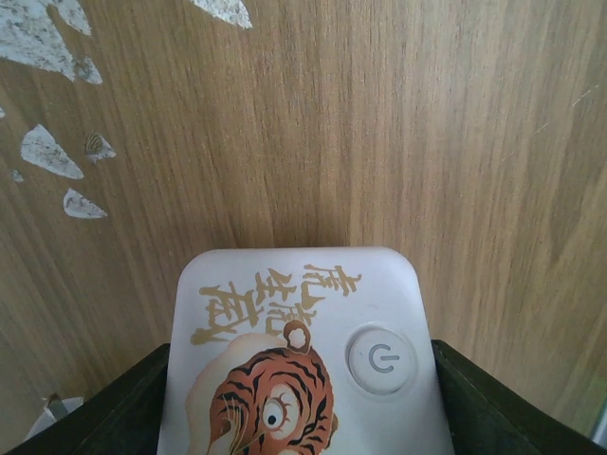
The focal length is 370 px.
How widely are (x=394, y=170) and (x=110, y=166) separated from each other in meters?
0.084

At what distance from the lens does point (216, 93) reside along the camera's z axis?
10.0 cm

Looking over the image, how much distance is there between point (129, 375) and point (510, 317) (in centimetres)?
13.5

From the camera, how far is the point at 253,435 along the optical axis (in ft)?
0.221

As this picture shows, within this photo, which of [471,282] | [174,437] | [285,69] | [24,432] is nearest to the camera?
[174,437]

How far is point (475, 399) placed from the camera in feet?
0.223

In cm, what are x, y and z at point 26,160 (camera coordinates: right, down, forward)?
(-7.9, -2.0, 10.6)

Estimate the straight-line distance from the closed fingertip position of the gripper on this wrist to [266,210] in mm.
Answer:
48

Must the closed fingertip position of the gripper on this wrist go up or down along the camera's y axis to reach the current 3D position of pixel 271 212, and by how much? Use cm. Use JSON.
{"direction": "up", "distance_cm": 4.0}

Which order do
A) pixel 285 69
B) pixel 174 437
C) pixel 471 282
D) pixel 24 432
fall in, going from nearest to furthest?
pixel 174 437 < pixel 285 69 < pixel 471 282 < pixel 24 432

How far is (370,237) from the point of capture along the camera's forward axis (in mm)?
124

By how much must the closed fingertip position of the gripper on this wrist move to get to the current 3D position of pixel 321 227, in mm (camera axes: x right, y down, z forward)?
(6, -36, 26)

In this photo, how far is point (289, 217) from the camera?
0.389 feet

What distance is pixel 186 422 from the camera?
0.227 feet

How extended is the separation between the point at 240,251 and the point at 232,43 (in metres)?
0.054

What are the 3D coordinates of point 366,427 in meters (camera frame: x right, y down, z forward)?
(0.012, 0.037, 0.070)

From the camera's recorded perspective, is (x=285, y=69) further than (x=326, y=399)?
Yes

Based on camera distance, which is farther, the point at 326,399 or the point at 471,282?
the point at 471,282

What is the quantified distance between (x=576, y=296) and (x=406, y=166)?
90mm

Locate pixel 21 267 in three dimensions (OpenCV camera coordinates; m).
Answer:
(-0.093, 0.012, 0.122)

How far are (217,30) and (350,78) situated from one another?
3.6cm

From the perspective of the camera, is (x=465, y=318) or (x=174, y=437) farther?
(x=465, y=318)

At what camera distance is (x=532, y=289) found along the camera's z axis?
13.8cm

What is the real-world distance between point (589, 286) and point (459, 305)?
5.0cm

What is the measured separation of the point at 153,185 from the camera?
0.111m

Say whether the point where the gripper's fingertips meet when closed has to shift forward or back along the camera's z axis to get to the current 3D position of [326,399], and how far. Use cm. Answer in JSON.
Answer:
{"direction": "back", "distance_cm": 2.4}

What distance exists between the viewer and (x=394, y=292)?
83 mm
